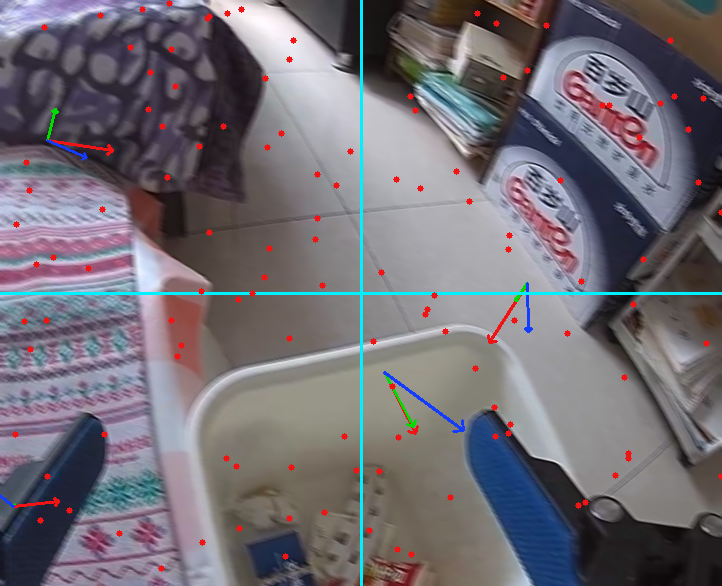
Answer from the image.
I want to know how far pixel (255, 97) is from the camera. 51.2 centimetres
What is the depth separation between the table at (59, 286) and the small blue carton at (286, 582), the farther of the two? 12.3 centimetres
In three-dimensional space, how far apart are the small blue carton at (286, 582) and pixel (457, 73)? 91.1 centimetres
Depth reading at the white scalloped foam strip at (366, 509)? 41.8 centimetres
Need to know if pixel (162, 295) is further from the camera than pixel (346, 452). No
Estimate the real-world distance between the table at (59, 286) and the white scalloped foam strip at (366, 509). 35.2 centimetres
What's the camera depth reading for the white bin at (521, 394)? 28.9 centimetres
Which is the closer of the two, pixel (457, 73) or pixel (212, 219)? Pixel (212, 219)
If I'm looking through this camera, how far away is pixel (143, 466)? 19.6 centimetres
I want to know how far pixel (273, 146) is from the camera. 84.9 centimetres
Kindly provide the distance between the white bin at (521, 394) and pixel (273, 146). 72.5 centimetres
